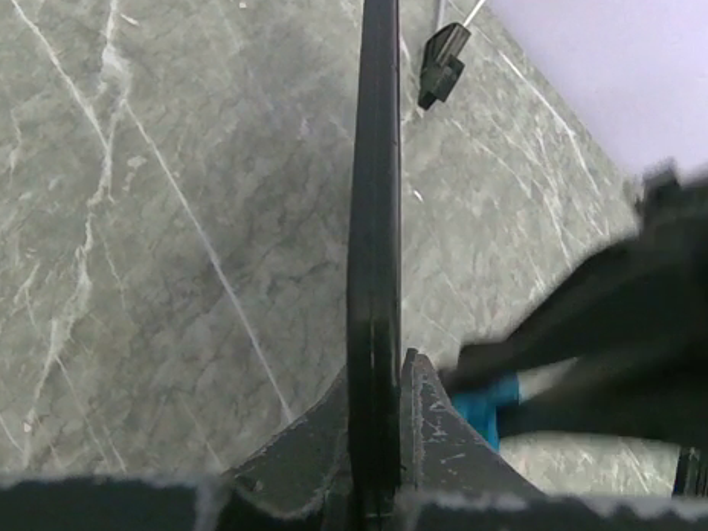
What's the depth to point (460, 115)? Round it. Answer in a sentence.
Answer:
Along the camera's viewing axis, point (460, 115) is 49 cm out.
What's the extra depth of point (614, 110) beyond point (113, 61)? Round it. Answer in a sentence.
Answer:
The depth gap between point (113, 61) and the farther point (614, 110) is 29 cm.
Is point (281, 147) more than 60 cm from where the picture was taken? (yes/no)
Answer:
No
From where this photo was taken, how far away is point (66, 218)? Round it. Answer in a sentence.
Answer:
From the look of it, point (66, 218) is 28 cm from the camera.
Are the camera and point (603, 45) separated by more than 20 cm? (yes/no)
Answer:
Yes
